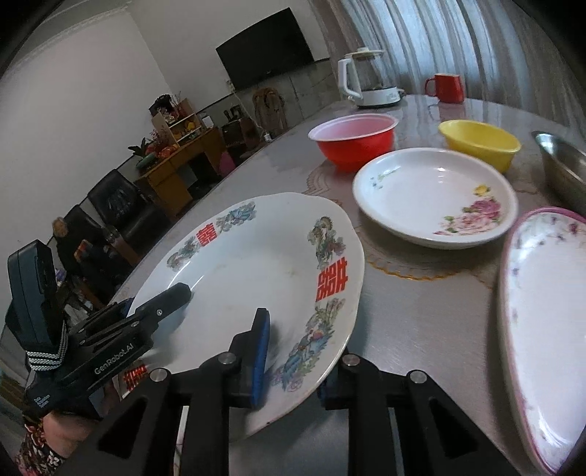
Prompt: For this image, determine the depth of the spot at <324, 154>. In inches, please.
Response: 10.4 in.

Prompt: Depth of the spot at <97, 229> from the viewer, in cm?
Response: 174.1 cm.

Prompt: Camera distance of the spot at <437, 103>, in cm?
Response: 40.6 cm.

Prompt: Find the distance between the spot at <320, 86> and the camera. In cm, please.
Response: 158.8 cm.

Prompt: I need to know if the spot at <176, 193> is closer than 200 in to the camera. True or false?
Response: True.

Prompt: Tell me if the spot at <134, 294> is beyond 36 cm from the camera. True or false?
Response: False.

